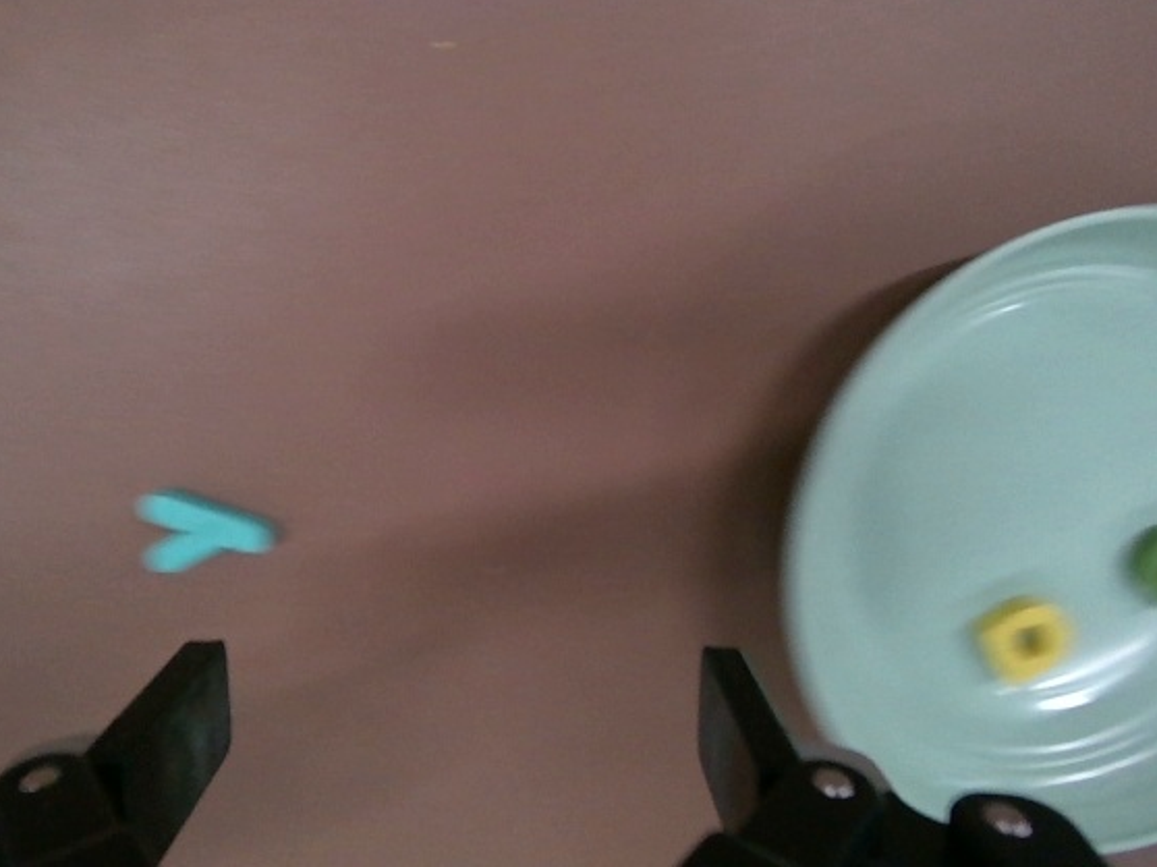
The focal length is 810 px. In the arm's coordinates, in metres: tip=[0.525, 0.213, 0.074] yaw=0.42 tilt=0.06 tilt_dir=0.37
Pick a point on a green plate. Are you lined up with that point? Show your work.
Green plate: pixel (996, 457)
Spot straight below the gripper: (469, 537)
Gap right in the image ≈ 0.165 m
Gap up in the image ≈ 0.021 m
Image right, in the arm's axes = (cos(yaw), sin(yaw)) = (cos(0.42), sin(0.42)) = (0.913, 0.408)
Image up, in the arm's axes = (-sin(yaw), cos(yaw)) = (-0.408, 0.913)
Move = gap right × image right + gap up × image up = 0.165 × (0.913, 0.408) + 0.021 × (-0.408, 0.913) = (0.142, 0.086) m
Goal = tip + move = (0.525, 0.213) + (0.142, 0.086) = (0.667, 0.299) m
Distance to move = √(0.142² + 0.086²) = 0.166 m
Lined up (within 0.02 m)? 0.166 ≥ 0.02, so no
